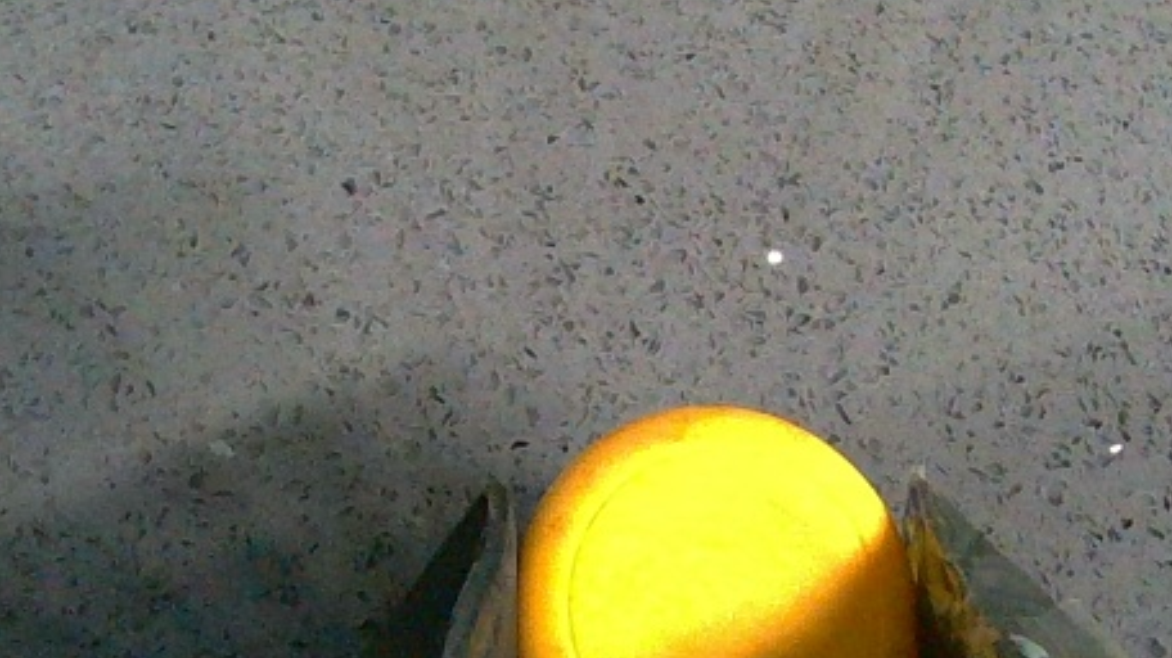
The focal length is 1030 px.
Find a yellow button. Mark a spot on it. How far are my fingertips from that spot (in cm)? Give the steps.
Where the fingertips would meet: at (698, 521), depth ≈ 10.2 cm
Yellow button: at (720, 643), depth ≈ 8.8 cm
Ahead = object depth - fingertip depth = 8.8 - 10.2 = -1.4 cm
Right of the fingertips ≈ 0.1 cm
Down from the fingertips ≈ 0.8 cm
Straight-line distance = √(ahead² + right² + down²) = √((-1.4)² + 0.1² + 0.8²) = 1.6 cm
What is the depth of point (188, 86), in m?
0.214
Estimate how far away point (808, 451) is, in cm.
9.5
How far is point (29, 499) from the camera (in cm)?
16.8
